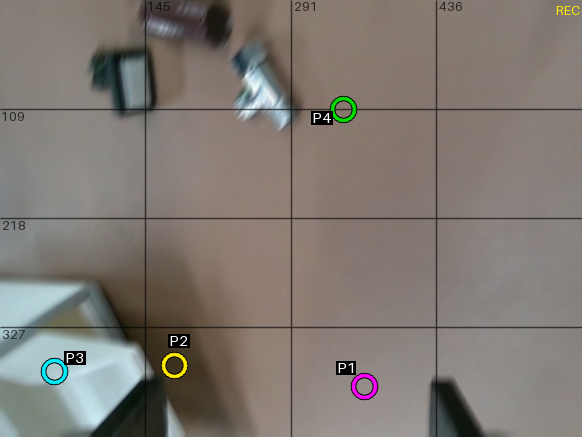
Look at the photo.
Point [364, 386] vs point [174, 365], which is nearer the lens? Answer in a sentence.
Looking at point [364, 386] and point [174, 365], what sits nearer the lens is point [364, 386].
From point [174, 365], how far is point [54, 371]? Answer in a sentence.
Between point [174, 365] and point [54, 371], the distance is 6.6 inches.
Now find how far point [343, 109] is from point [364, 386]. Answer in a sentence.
Point [364, 386] and point [343, 109] are 10.1 inches apart.
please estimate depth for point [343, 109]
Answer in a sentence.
Point [343, 109] sits 12.4 inches from the camera.
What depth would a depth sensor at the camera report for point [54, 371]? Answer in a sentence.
The depth of point [54, 371] is 16.6 inches.
